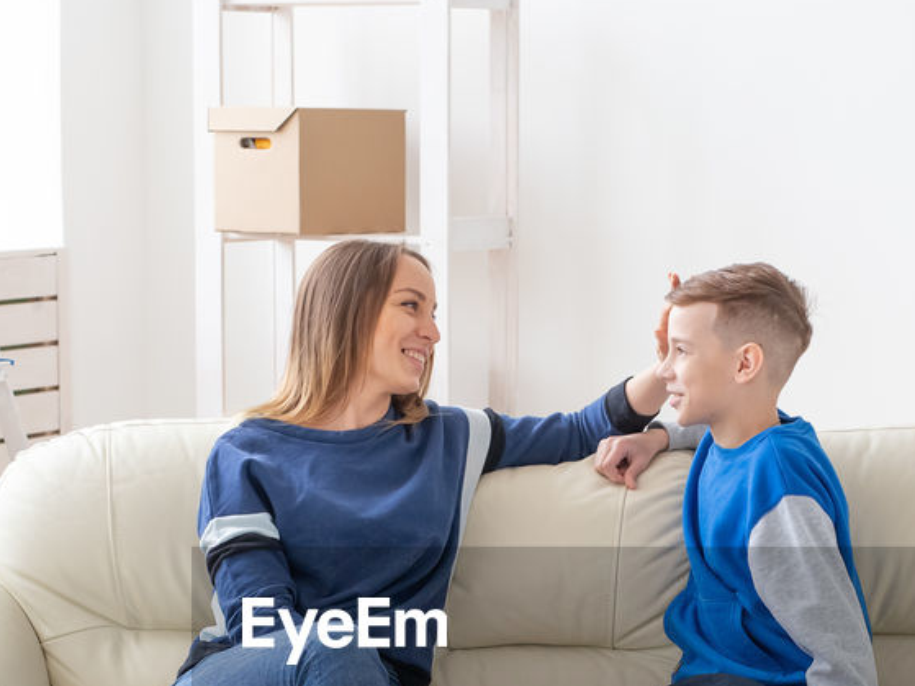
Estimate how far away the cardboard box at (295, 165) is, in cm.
393.2
